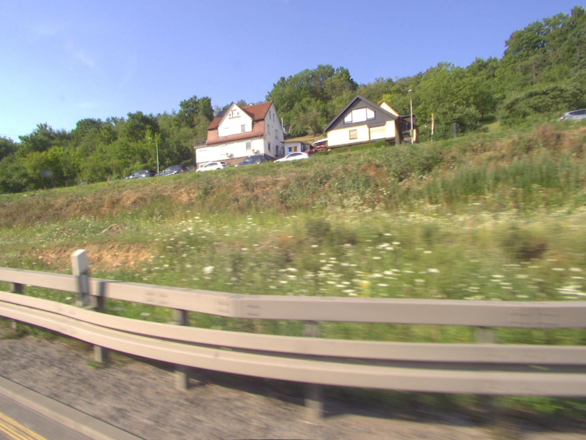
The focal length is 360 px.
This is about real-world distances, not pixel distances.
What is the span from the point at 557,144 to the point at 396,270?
18.4 m

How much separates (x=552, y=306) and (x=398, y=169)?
17.6 m

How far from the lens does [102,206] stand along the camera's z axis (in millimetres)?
33625

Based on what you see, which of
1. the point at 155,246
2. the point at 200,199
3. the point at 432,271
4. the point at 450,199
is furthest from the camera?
the point at 200,199

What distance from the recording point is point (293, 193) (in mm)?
25559

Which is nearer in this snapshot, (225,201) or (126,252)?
(126,252)

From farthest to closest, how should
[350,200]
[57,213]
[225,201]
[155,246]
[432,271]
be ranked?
[57,213]
[225,201]
[350,200]
[155,246]
[432,271]

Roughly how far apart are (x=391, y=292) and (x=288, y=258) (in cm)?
303

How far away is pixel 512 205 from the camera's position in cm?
1600

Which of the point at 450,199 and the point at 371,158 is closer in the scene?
the point at 450,199

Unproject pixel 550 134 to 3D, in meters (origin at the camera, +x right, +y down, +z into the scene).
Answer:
(13.63, -4.34, 20.10)

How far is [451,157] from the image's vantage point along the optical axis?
2150cm

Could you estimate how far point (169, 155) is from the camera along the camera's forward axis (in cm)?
7316

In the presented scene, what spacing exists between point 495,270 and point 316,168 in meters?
21.2

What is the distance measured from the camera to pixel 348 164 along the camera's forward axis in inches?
1093

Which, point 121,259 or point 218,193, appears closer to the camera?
point 121,259

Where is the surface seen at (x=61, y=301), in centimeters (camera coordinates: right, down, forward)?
(-551, 186, 818)

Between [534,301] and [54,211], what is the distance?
4111 centimetres

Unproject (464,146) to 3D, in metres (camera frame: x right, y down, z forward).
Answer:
(10.01, -4.12, 21.85)

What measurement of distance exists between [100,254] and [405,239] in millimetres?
10906

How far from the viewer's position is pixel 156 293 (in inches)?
292

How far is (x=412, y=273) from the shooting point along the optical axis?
576 centimetres

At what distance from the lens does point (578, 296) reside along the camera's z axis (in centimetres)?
552
